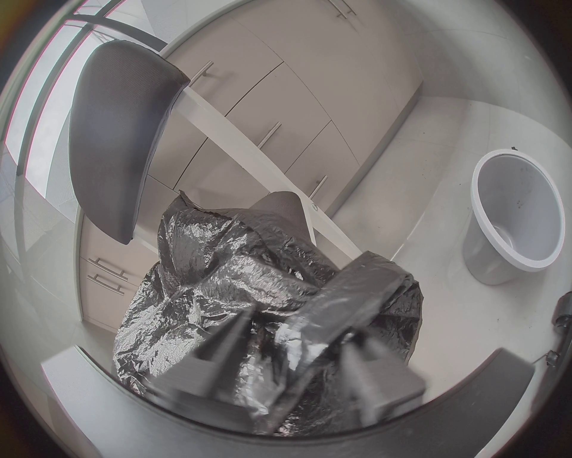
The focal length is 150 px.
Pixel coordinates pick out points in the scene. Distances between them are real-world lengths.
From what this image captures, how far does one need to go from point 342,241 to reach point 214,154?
0.363 metres

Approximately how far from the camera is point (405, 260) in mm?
394

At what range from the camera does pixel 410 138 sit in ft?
1.783

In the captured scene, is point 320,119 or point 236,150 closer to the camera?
point 236,150

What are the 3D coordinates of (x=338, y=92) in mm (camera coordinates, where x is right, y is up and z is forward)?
(168, 435, 377)

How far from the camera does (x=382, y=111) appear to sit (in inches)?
18.48

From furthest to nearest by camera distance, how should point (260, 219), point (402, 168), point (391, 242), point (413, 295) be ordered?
point (402, 168) > point (391, 242) > point (260, 219) > point (413, 295)

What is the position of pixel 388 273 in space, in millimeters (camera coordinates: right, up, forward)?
(54, -23, 71)

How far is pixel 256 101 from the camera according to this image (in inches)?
12.39

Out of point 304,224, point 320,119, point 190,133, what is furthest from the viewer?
point 320,119

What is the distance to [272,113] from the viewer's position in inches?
13.58

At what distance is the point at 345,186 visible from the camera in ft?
1.826

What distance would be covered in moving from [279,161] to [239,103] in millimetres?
185

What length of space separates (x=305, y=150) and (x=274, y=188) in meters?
0.299

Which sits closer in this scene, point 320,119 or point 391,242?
point 320,119

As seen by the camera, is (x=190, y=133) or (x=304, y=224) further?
(x=190, y=133)

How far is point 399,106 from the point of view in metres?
0.485

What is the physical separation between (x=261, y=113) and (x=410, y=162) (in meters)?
0.611

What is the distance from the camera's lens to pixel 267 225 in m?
0.121

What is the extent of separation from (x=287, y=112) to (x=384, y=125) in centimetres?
45.0

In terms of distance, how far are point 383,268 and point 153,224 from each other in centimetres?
48.0

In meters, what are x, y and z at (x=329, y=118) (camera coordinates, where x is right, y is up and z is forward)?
(0.135, 0.346, 0.409)

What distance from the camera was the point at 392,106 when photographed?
0.473 metres
